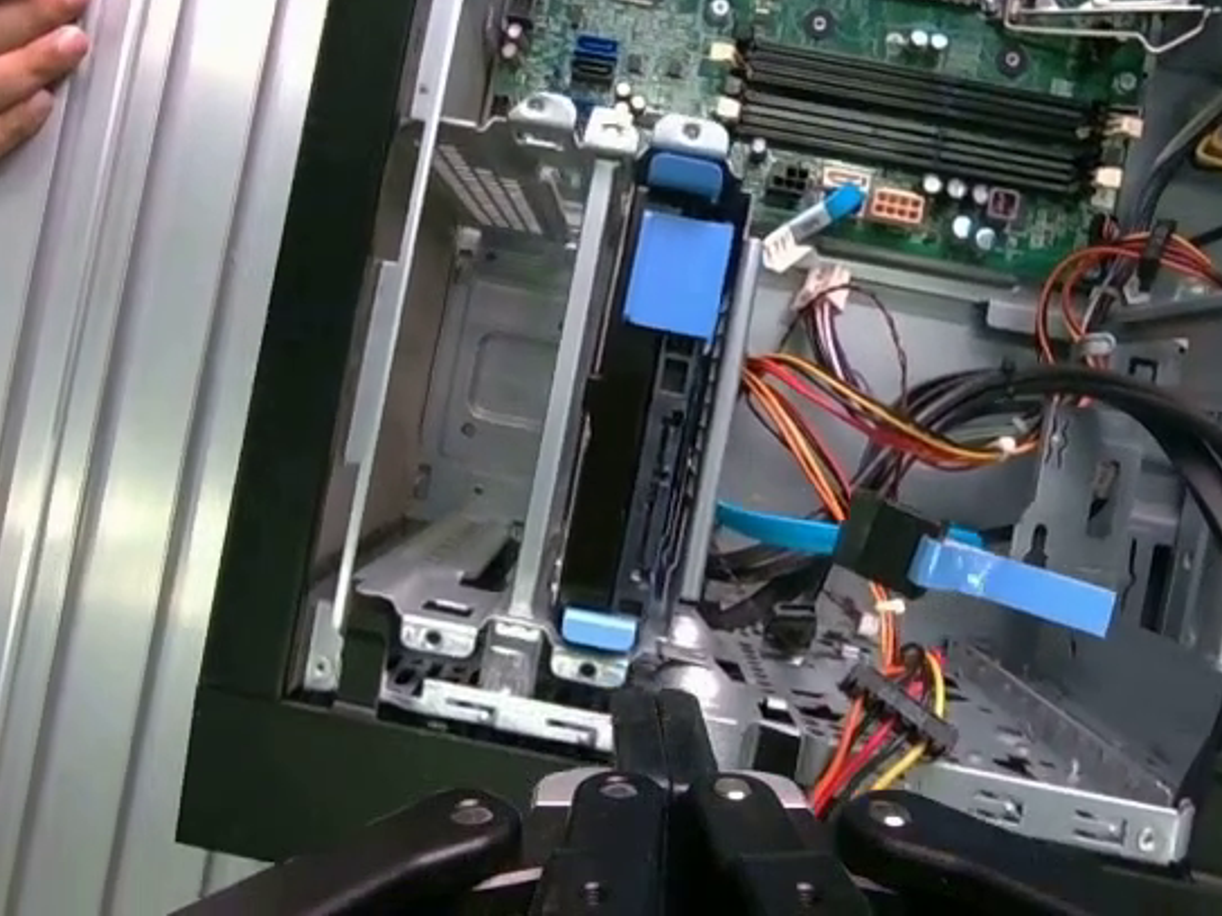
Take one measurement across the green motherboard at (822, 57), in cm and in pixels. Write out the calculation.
Actual size: about 24.5 cm
Endpoints: (500, 57), (1144, 57)
Size in the image = 1144 - 500 = 644 px
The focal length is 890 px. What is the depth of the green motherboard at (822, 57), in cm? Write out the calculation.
Depth = focal length * actual size / size in the image = 890 * 24.5 / 644 = 33.9 cm
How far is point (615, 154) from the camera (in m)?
0.203
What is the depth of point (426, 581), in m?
0.228
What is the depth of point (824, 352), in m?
0.326
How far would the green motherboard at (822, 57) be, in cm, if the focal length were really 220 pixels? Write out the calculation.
Depth = focal length * actual size / size in the image = 220 * 24.5 / 644 = 8.4 cm
